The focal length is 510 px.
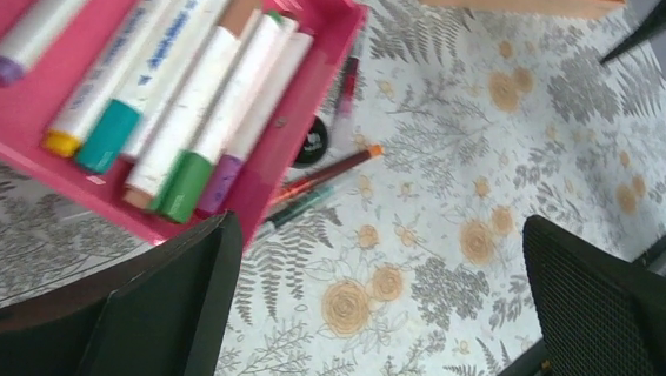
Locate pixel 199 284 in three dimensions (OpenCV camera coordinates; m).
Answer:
(-0.030, 0.022, 0.121)

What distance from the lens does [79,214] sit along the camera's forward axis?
31.5 cm

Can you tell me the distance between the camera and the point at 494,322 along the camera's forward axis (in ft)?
1.461

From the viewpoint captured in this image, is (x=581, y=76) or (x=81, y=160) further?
(x=581, y=76)

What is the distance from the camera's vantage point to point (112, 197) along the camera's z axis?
21.7 cm

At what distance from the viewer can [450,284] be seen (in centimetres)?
43.1

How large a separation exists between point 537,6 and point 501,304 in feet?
1.136

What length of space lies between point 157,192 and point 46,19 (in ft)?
0.255

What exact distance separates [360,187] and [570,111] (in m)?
0.316

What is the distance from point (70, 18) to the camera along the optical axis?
0.684 ft

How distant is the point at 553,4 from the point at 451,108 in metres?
0.222

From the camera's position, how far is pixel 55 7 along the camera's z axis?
0.203 meters

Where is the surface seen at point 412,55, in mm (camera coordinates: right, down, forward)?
(76, -126, 469)

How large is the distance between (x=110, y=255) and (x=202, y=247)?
22.2 cm

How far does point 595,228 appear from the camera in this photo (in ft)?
1.782

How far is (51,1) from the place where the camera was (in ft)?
0.666

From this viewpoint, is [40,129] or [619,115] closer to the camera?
[40,129]

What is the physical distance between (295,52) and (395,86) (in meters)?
0.191

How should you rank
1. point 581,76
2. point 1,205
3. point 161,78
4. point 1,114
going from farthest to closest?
point 581,76, point 1,205, point 161,78, point 1,114

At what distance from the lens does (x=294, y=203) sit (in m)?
0.376

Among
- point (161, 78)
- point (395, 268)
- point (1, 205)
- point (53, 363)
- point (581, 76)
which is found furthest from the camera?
point (581, 76)

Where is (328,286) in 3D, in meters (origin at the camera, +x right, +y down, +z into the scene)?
(-0.002, 0.072, 0.380)

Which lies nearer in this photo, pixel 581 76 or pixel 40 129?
pixel 40 129
